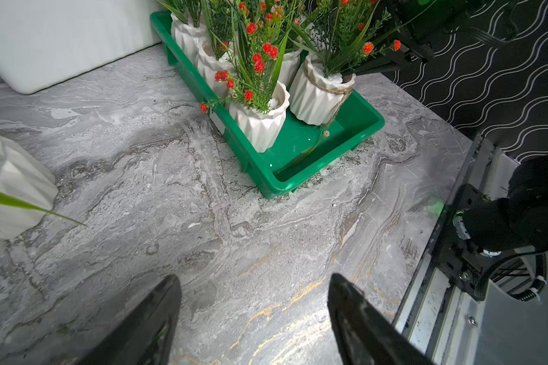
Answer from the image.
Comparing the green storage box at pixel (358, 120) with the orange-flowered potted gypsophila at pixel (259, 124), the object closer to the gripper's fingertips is the orange-flowered potted gypsophila.
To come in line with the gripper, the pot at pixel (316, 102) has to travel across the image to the left.
